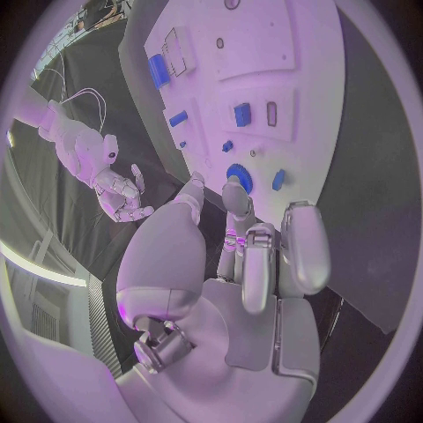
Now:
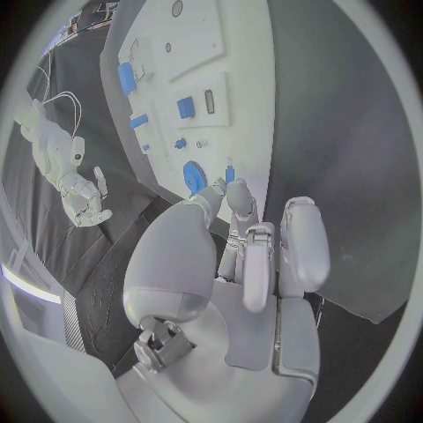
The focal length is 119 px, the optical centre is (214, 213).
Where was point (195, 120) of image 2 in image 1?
[250, 127]
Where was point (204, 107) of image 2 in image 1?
[264, 118]
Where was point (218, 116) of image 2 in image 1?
[280, 130]
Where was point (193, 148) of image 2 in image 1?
[242, 153]
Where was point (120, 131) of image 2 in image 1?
[147, 124]
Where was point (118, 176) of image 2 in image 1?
[144, 166]
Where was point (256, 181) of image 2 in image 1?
[308, 197]
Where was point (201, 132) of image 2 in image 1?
[255, 140]
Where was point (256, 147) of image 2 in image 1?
[314, 168]
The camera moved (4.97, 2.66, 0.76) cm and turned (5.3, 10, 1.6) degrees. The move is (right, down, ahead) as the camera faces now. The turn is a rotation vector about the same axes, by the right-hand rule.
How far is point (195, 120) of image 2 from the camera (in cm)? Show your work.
In image 1: (250, 127)
Lens distortion: too large to triangulate
Estimated depth ≈ 15.4 cm
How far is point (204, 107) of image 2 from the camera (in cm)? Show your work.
In image 1: (264, 118)
Lens distortion: too large to triangulate
Estimated depth ≈ 13.3 cm
